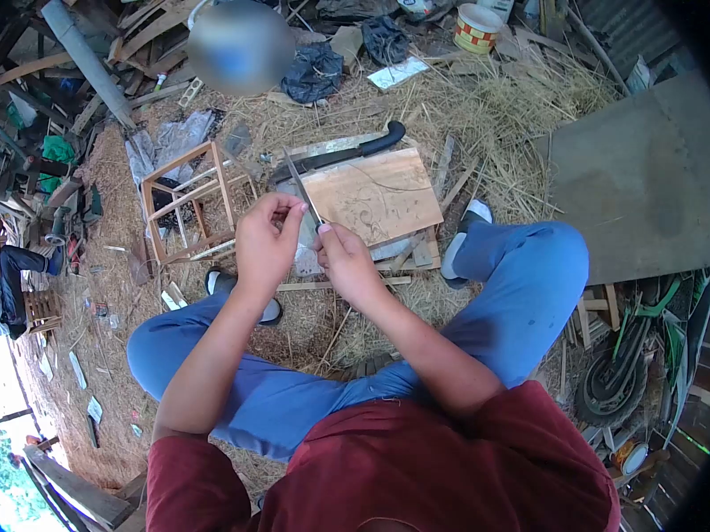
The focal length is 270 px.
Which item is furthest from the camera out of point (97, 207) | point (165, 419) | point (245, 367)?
point (97, 207)

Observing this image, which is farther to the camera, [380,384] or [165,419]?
[380,384]

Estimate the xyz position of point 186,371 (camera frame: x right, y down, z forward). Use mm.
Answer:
(-210, 135, 278)

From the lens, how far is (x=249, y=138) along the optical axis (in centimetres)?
82.8

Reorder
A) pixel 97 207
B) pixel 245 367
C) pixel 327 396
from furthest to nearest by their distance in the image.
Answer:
pixel 97 207 → pixel 327 396 → pixel 245 367

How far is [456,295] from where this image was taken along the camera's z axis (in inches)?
31.98

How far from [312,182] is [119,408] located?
4.659 feet

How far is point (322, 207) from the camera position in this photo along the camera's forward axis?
57.9cm

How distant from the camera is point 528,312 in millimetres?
326

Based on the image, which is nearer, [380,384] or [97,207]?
[380,384]

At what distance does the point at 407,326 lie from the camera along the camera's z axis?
1.114 feet

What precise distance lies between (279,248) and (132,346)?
0.295m

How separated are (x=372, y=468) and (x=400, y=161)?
0.595 meters

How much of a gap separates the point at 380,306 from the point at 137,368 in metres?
0.385

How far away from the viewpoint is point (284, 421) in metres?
0.390

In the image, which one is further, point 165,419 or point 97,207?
point 97,207

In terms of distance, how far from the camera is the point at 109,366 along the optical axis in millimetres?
840

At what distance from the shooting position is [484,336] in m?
0.371

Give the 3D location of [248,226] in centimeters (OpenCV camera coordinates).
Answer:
(-12.4, -4.7, 30.1)

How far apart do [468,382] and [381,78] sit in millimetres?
938

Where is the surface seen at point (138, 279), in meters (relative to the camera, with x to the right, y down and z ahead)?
(-0.839, 0.050, 0.813)

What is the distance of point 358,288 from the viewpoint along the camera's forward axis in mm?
336

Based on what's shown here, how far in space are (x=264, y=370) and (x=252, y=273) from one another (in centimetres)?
21.1
